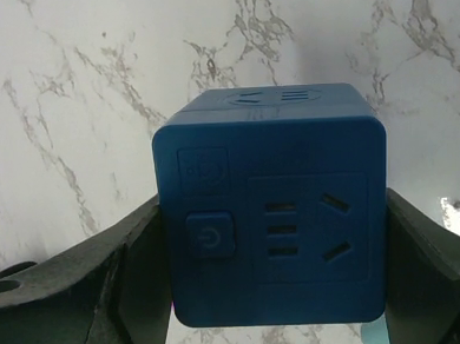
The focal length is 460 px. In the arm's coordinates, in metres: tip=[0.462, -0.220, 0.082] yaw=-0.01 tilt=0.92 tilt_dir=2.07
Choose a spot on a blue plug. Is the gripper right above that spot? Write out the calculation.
Blue plug: pixel (270, 172)
Where the gripper would land: (278, 199)
Offset right in the image: about 0.018 m
Offset up in the image: about 0.015 m
Image right, in the arm's axes = (cos(yaw), sin(yaw)) = (cos(-0.01), sin(-0.01)) = (1.000, -0.010)
Image up, in the arm's axes = (-sin(yaw), cos(yaw)) = (0.010, 1.000)
Move = offset right * image right + offset up * image up = 0.018 * (1.000, -0.010) + 0.015 * (0.010, 1.000) = (0.018, 0.015) m
Goal = tip + move = (0.462, -0.220) + (0.018, 0.015) = (0.480, -0.205) m
Distance to move = sqrt(0.018^2 + 0.015^2) = 0.023 m
Lined up (within 0.02 m)? 0.023 >= 0.02, so no
